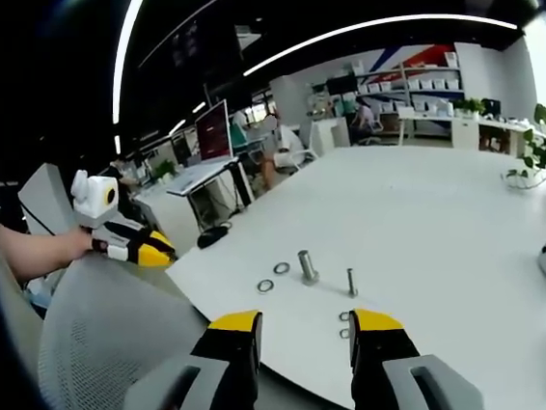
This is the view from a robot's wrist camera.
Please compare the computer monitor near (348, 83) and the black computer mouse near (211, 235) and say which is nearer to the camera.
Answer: black computer mouse
